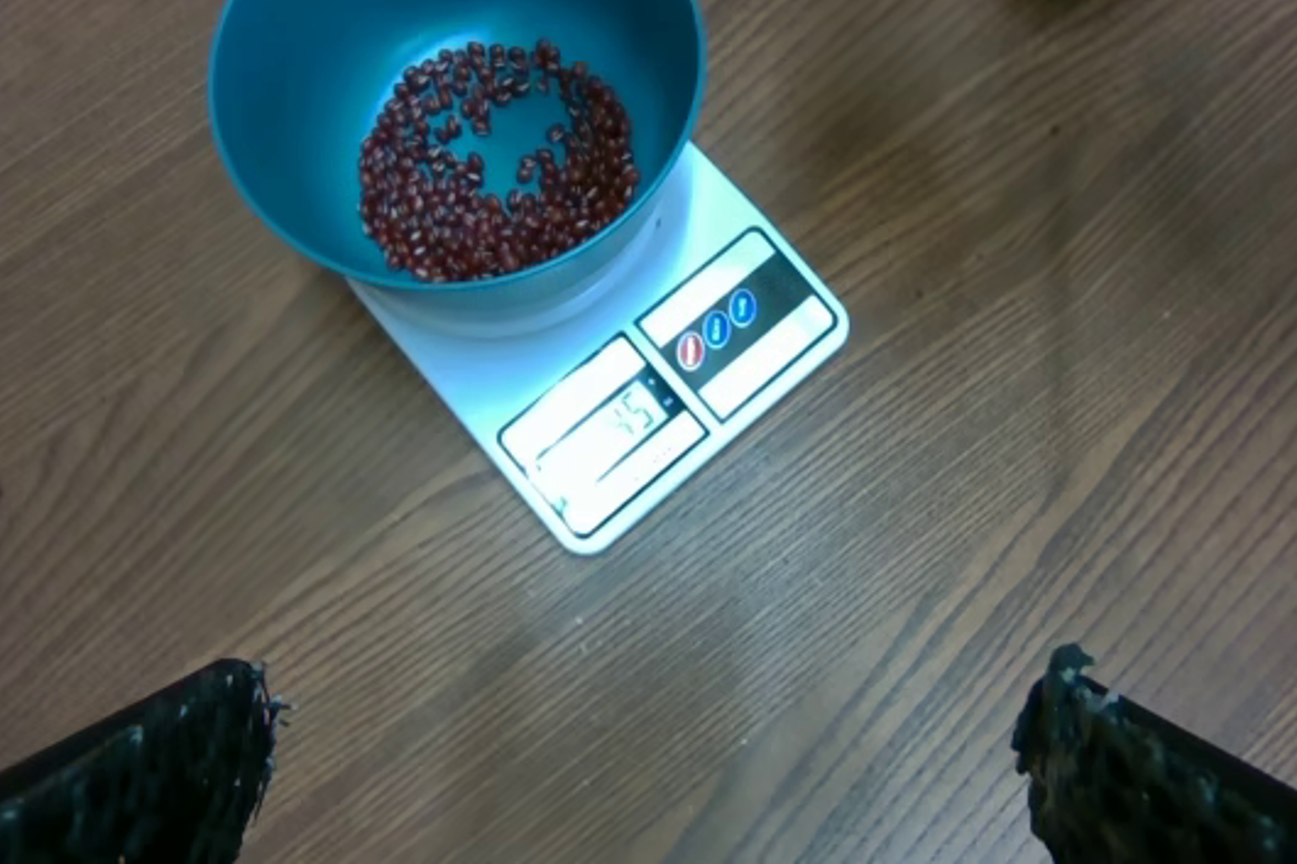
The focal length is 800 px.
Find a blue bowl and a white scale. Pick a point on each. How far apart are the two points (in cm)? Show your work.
Blue bowl: at (319, 42), depth ≈ 30.6 cm
White scale: at (608, 383), depth ≈ 32.5 cm
Gap across the image ≈ 17.2 cm
Depth gap = 32.5 - 30.6 = 1.9 cm
Distance = sqrt(gap across the image^2 + depth gap^2) = sqrt(17.2^2 + 1.9^2) = 17.3 cm
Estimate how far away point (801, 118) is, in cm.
37.5
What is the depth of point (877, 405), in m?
0.343
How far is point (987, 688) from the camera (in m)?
0.316
